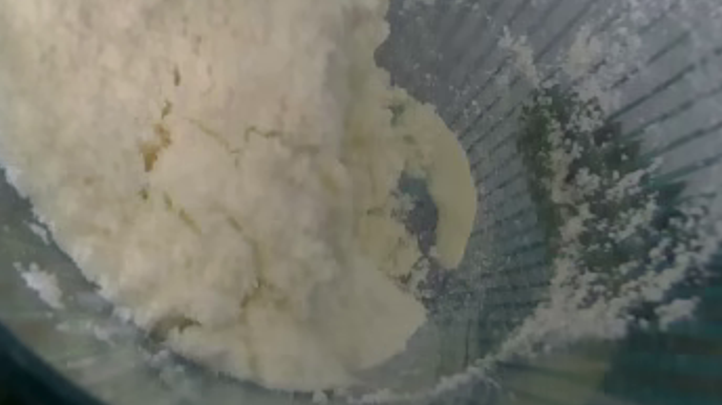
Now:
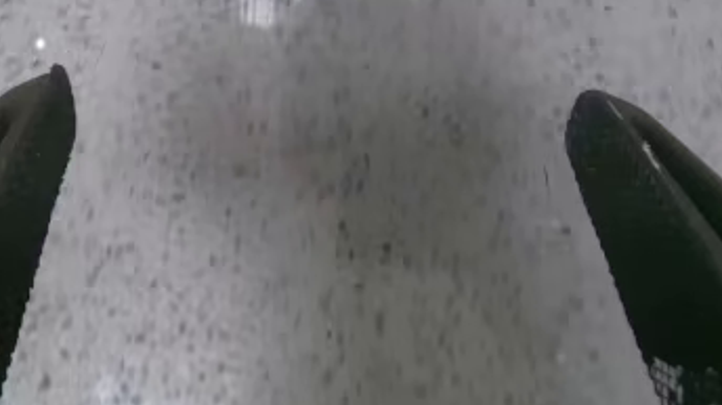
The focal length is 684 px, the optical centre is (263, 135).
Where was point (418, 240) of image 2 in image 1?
out of view
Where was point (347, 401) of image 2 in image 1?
out of view
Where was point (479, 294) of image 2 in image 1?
out of view
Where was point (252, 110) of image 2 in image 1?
out of view
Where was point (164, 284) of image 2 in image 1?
out of view
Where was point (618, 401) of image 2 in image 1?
out of view
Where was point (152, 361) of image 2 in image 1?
out of view
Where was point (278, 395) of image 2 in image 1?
out of view
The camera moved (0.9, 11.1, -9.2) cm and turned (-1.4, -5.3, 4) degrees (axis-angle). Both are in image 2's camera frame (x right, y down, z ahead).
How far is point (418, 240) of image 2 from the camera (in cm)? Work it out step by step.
In image 1: out of view, so can't triangulate
Depth ~ 23.2 cm
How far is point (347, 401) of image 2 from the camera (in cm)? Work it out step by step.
In image 1: out of view, so can't triangulate
Depth ~ 22.3 cm
